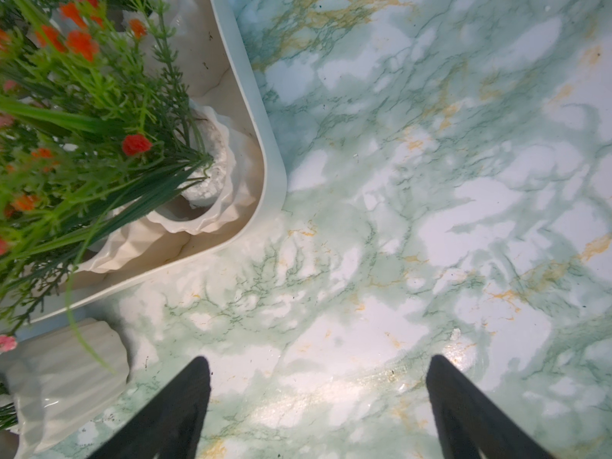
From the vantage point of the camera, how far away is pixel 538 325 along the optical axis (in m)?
0.208

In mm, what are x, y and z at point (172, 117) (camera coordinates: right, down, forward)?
(-76, -60, 148)

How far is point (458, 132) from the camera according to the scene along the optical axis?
219 millimetres

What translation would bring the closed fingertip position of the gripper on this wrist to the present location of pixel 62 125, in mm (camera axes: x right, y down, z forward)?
(-102, -89, 10)

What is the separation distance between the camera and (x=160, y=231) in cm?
21.1

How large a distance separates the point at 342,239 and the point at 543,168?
0.571 feet

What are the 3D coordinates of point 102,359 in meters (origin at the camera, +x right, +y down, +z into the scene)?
(-0.189, 0.112, 0.245)

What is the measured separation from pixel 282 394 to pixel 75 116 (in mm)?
248

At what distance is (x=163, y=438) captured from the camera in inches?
3.04

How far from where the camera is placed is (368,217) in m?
0.233

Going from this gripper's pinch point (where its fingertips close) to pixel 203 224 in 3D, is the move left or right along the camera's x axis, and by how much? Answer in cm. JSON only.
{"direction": "left", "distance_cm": 7.1}

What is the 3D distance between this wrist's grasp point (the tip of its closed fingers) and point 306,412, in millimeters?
186

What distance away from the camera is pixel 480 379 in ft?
0.708

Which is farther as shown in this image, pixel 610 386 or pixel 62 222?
pixel 610 386

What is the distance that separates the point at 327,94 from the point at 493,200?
0.170 m

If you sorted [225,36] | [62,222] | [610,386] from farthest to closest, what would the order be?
1. [610,386]
2. [225,36]
3. [62,222]

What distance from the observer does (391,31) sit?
0.229m

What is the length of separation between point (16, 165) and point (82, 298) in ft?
0.465

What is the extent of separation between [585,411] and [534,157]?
19.6 centimetres

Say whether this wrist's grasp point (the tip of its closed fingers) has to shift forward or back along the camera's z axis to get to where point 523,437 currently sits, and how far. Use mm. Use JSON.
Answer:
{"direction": "back", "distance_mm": 35}

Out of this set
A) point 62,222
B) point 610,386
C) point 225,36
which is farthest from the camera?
point 610,386

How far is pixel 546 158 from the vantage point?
0.206 m

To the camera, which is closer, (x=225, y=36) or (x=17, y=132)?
(x=17, y=132)

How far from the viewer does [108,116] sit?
4.45 inches

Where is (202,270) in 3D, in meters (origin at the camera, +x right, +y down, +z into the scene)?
(-0.105, 0.039, 0.265)

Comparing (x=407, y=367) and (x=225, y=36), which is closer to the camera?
(x=225, y=36)
